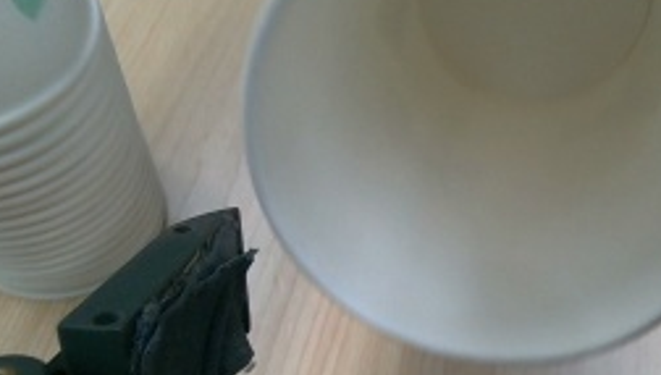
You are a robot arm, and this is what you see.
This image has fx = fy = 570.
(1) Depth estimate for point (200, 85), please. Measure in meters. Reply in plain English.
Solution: Judging by eye, point (200, 85) is 0.275 meters from the camera.
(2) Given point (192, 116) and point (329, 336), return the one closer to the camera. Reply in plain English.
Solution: In the comparison between point (192, 116) and point (329, 336), the closer to the camera is point (329, 336).
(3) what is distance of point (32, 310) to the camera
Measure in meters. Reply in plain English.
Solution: The distance between the lens and point (32, 310) is 0.215 meters.
